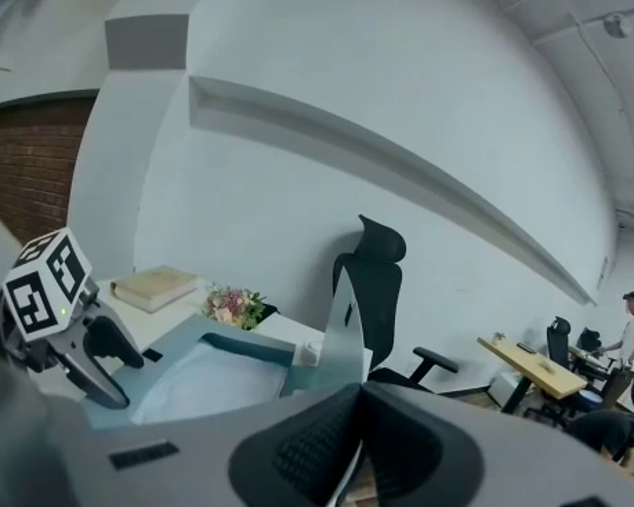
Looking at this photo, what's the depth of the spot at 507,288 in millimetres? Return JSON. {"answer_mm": 1235}
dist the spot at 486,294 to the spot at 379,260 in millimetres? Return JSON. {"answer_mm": 1059}
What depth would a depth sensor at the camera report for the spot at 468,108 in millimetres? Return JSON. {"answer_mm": 775}
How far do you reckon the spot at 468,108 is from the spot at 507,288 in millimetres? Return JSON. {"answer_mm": 1387}
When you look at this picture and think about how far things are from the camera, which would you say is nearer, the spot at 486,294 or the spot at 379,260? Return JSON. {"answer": "spot at 379,260"}
